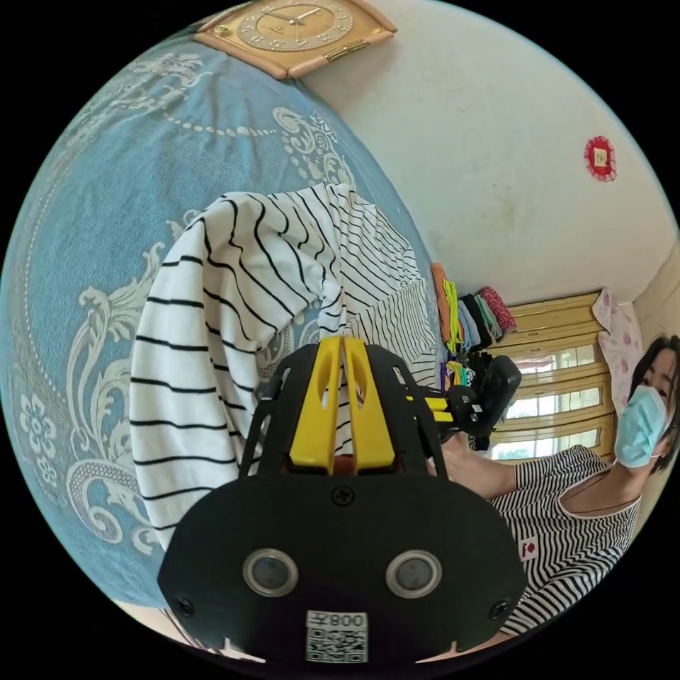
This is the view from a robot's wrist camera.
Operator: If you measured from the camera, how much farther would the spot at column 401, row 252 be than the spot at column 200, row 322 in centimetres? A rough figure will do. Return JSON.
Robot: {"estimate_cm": 46}
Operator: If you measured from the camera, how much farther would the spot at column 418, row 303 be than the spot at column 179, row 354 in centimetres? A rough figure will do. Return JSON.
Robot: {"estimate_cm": 55}
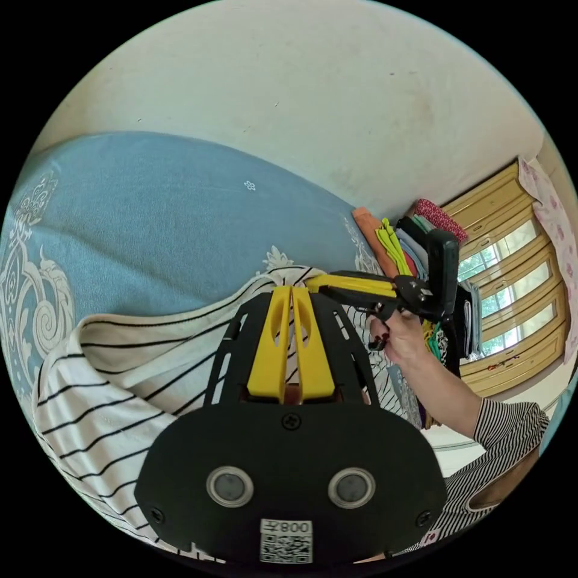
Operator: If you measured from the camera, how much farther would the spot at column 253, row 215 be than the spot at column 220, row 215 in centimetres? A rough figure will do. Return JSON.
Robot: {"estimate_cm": 5}
